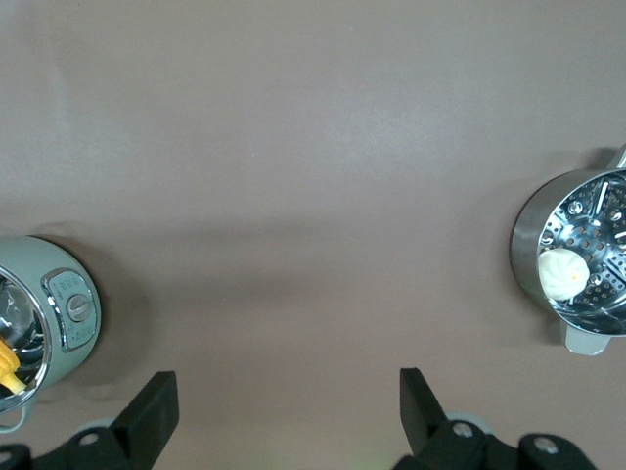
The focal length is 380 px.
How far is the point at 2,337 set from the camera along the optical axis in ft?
1.860

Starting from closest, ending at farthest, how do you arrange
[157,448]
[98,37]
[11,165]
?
1. [157,448]
2. [98,37]
3. [11,165]

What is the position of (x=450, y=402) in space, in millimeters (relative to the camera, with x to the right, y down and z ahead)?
(231, 285, 645)

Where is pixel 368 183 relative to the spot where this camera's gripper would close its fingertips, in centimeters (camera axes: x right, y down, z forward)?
(9.2, -14.2, 42.2)

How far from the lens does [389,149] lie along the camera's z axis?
57.6 cm

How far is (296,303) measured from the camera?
625mm

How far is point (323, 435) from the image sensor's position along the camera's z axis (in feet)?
2.183

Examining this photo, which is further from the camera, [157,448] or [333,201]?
[333,201]

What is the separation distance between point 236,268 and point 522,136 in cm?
48.8

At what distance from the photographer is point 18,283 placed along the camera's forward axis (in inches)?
19.40

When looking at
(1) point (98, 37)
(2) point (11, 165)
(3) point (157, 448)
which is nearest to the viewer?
(3) point (157, 448)

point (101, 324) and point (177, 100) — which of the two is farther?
point (101, 324)

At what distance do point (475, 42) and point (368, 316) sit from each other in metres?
0.445

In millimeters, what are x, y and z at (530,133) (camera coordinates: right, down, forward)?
(323, -154, 563)

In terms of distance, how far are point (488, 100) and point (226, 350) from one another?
1.888 ft

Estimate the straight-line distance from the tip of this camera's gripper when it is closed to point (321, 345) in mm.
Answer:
488

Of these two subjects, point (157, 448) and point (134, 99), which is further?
point (134, 99)

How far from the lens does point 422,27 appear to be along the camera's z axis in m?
0.544

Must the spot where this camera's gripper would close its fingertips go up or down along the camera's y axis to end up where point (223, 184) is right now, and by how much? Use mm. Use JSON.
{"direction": "up", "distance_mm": 142}

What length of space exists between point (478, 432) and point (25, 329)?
674mm

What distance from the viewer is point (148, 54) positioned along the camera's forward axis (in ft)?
1.858

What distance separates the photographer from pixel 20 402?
1.699ft

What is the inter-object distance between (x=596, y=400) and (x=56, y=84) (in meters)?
1.015

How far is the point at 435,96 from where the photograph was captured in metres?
0.560

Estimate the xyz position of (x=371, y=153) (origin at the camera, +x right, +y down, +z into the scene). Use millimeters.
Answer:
(85, -127, 578)

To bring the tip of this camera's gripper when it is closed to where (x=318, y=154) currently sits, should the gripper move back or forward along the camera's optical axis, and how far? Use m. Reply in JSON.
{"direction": "forward", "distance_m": 0.417}

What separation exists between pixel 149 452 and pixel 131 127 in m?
0.570
